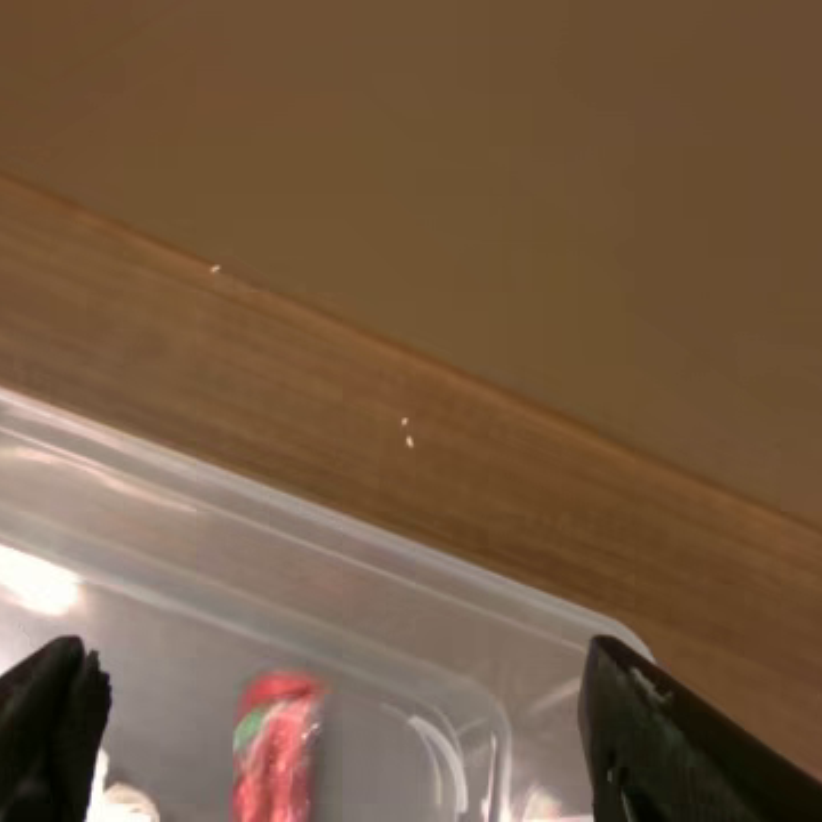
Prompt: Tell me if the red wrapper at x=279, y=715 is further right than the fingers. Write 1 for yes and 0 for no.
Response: 0

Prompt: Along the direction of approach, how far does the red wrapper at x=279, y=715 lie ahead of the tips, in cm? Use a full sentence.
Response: The forward distance from the fingertips along the gripper's pointing direction to the red wrapper at x=279, y=715 is 13.5cm.

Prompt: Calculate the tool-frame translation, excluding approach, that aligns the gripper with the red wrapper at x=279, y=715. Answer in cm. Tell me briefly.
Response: Move 2.4cm left and 16.0cm down.

